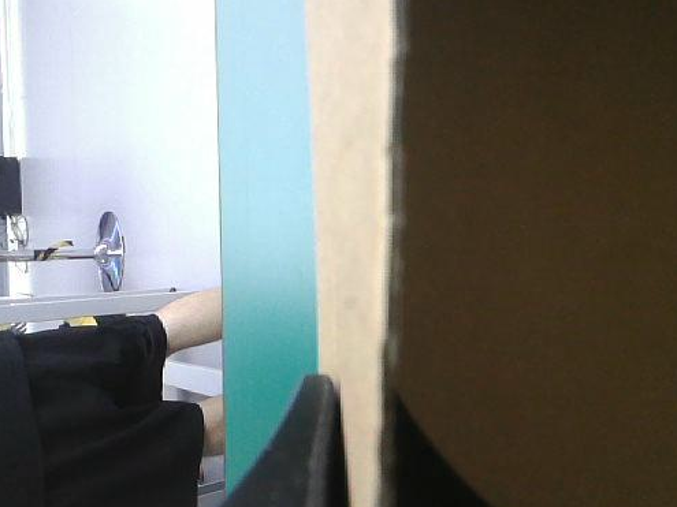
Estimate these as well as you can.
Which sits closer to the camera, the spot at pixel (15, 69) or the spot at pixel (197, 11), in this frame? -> spot at pixel (197, 11)
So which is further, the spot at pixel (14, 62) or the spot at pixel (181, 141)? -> spot at pixel (14, 62)
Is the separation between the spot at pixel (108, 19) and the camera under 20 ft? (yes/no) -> yes
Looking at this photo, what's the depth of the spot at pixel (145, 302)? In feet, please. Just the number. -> 5.7
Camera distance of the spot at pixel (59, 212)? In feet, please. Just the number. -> 11.9
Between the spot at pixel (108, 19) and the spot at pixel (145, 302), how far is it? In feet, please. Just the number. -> 5.9
